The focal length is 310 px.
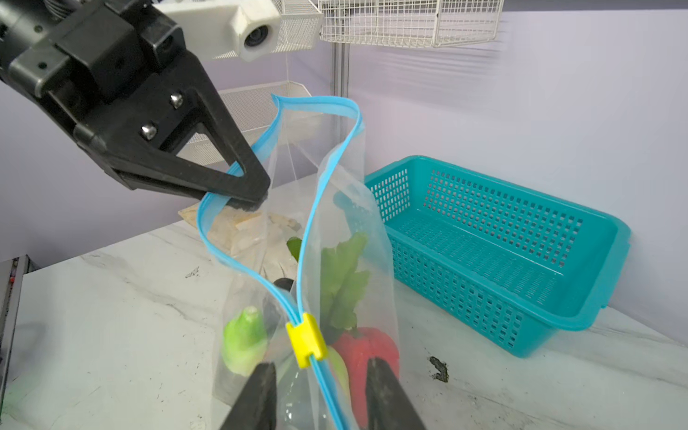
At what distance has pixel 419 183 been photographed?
2.177ft

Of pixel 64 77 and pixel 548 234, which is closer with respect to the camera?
pixel 64 77

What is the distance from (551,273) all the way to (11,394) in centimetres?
74.9

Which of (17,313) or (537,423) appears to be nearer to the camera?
(537,423)

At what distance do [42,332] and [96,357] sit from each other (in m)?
0.108

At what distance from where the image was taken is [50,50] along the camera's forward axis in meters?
0.112

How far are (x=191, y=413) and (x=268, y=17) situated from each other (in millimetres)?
374

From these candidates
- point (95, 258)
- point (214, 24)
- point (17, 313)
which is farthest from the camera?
point (95, 258)

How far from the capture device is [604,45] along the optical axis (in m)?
0.424

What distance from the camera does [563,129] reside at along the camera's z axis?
19.34 inches

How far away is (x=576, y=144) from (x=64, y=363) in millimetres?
751

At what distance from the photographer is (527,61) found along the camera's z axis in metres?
0.494

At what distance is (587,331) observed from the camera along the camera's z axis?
0.456m

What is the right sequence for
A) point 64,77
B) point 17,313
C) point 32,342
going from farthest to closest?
point 17,313 → point 32,342 → point 64,77

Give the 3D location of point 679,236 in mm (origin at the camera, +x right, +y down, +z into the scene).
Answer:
(421, 24, 436)

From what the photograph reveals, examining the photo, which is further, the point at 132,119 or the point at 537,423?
the point at 537,423

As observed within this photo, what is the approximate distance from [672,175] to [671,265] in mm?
114

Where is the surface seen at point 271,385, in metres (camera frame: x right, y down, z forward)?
(-0.020, 0.044, 0.088)

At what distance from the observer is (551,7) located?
1.478 feet

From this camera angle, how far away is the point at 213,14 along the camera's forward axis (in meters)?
0.173

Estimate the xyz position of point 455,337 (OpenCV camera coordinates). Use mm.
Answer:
(144, 150, 438)

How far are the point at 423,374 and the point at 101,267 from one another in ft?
1.777

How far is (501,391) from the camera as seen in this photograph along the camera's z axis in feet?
1.253
